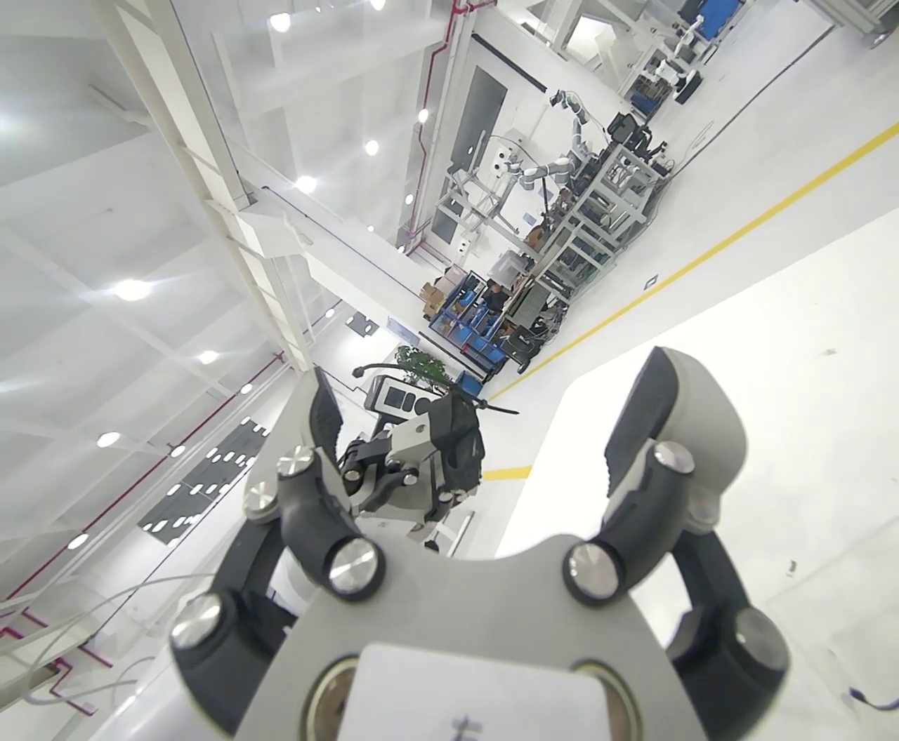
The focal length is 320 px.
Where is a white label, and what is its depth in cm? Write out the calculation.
Pixel: (407, 693)
Opposite edges: (351, 692), (604, 692)
Size in the image = 604 - 351 = 253 px
Real size: about 3.7 cm
Distance = focal length * real size / size in the image = 320 * 3.7 / 253 = 4.7 cm
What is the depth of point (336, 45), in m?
3.107
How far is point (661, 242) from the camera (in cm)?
289.5
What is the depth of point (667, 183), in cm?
384.6
